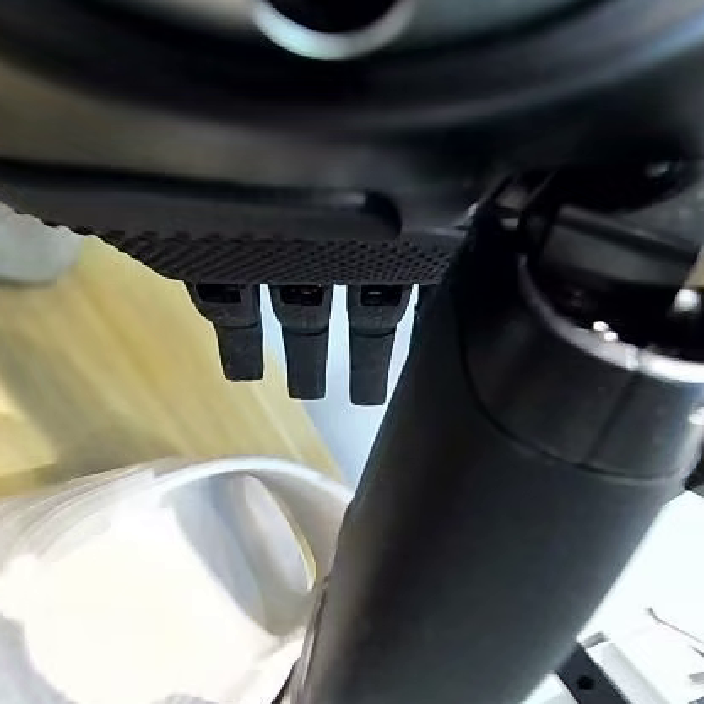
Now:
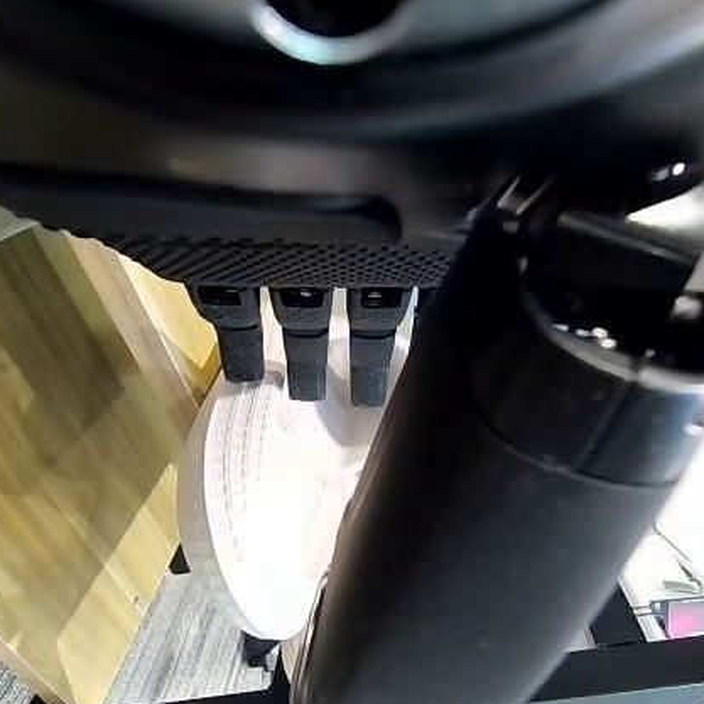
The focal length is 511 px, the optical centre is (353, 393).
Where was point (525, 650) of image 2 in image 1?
on the gripper
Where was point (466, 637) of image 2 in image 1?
on the gripper
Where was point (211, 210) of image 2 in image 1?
on the gripper
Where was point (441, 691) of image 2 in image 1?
on the gripper
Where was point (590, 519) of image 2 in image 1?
on the gripper
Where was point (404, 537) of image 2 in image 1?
on the gripper
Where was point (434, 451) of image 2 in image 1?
on the gripper
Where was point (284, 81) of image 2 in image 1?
on the gripper
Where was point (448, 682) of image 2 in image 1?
on the gripper
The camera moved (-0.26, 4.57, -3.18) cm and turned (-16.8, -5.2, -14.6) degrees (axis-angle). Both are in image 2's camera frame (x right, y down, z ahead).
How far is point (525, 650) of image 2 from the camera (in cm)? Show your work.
Match in image 1: it moves with the camera, so can't triangulate
Depth ~ 7.3 cm
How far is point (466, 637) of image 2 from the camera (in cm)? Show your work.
Match in image 1: it moves with the camera, so can't triangulate
Depth ~ 7.3 cm
